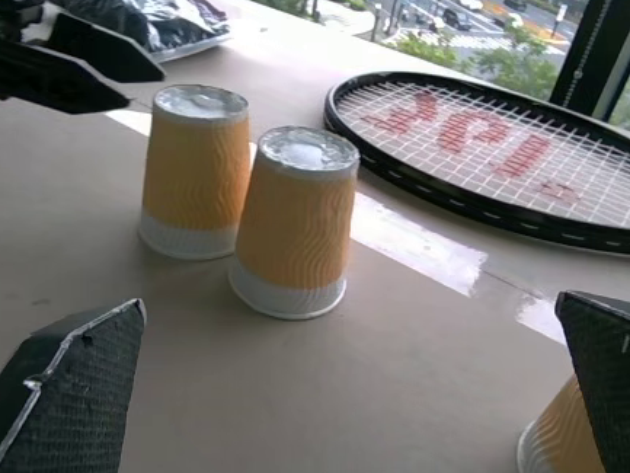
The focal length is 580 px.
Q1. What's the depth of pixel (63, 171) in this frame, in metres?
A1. 0.395 metres

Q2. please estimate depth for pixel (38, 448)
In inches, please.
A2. 2.5 inches

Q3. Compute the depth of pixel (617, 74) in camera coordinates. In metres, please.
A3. 0.822 metres

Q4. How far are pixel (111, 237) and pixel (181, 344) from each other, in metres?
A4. 0.099 metres

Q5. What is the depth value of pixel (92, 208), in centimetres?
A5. 36.3 centimetres

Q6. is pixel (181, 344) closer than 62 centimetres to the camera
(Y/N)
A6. Y

